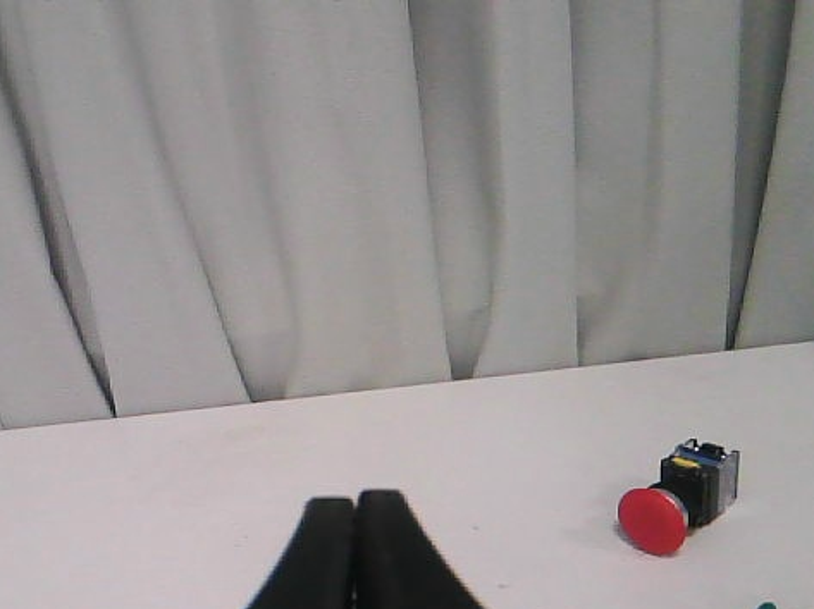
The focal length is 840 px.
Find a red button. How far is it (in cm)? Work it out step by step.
Location: (653, 515)
Edge pixels: (620, 522), (687, 522)
Apparent size = 687 - 620 = 67 px
Real size: about 3.8 cm
Distance = focal length * real size / apparent size = 840 * 3.8 / 67 = 47.6 cm
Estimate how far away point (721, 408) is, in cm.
64.5
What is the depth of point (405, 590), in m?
0.09
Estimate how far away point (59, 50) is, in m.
0.57
